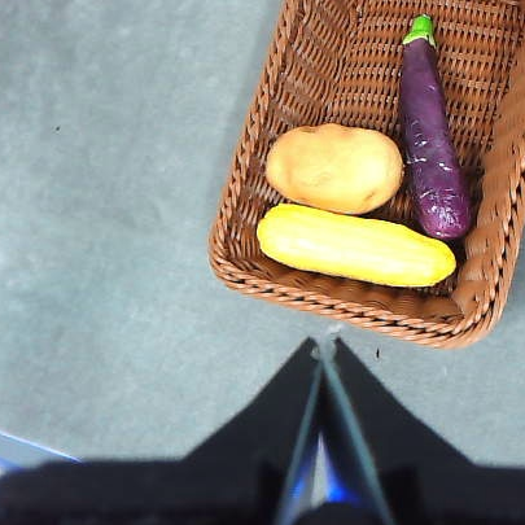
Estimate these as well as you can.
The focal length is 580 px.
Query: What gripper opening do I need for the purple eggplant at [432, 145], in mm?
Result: approx. 29 millimetres
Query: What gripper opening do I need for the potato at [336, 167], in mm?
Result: approx. 55 millimetres
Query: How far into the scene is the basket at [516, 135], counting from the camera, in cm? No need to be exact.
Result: approx. 37 centimetres
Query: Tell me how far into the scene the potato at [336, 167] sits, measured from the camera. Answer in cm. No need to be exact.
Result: approx. 37 centimetres
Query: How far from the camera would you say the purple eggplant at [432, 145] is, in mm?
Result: approx. 373 millimetres
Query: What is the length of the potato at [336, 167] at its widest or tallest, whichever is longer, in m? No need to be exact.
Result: approx. 0.09 metres
